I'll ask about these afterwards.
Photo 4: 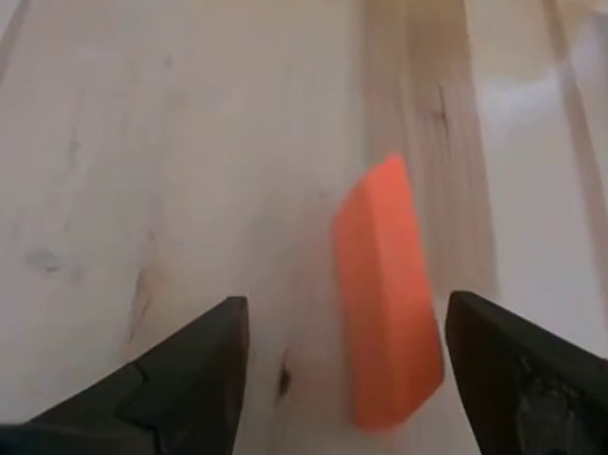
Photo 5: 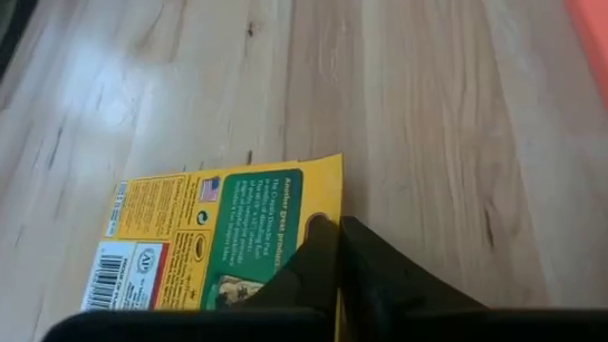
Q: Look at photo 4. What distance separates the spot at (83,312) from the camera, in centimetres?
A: From the look of it, the spot at (83,312) is 10.7 centimeters from the camera.
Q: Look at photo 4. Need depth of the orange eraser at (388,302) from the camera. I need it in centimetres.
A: The orange eraser at (388,302) lies at roughly 10.8 centimeters from the camera.
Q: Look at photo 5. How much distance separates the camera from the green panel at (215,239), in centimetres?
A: The green panel at (215,239) sits 11.7 centimeters from the camera.
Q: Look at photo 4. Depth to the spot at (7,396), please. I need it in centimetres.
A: The picture puts the spot at (7,396) at a depth of 9.6 centimeters.
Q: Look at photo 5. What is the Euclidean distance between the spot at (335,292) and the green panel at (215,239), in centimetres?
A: The real-world distance between the spot at (335,292) and the green panel at (215,239) is approximately 6.3 centimeters.
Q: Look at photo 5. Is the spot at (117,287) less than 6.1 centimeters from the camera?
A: no
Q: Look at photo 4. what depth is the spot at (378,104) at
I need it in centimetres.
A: Measured from the camera, the spot at (378,104) is 15.6 centimeters away.
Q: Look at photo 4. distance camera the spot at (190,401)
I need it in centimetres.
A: The camera's distance to the spot at (190,401) comes out to 6.7 centimeters.
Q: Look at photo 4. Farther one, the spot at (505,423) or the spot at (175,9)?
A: Checking the spot at (505,423) against the spot at (175,9), the farther from the camera turns out to be the spot at (175,9).
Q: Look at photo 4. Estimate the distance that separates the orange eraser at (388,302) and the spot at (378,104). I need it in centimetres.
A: Taking depth into account, the orange eraser at (388,302) and the spot at (378,104) are 7.1 centimeters apart.
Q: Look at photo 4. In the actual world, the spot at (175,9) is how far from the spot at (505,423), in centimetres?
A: The estimated distance from the spot at (505,423) to the spot at (175,9) is 13.4 centimeters.
